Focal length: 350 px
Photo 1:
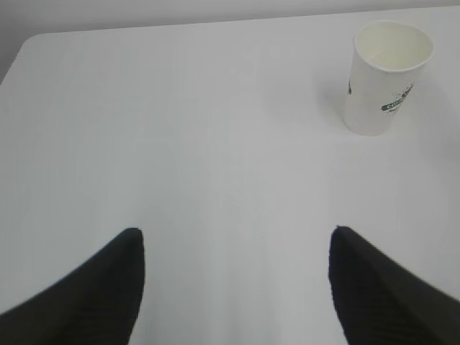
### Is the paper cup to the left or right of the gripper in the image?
right

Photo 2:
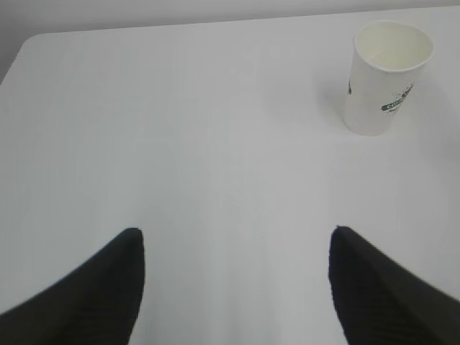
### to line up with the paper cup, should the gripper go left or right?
right

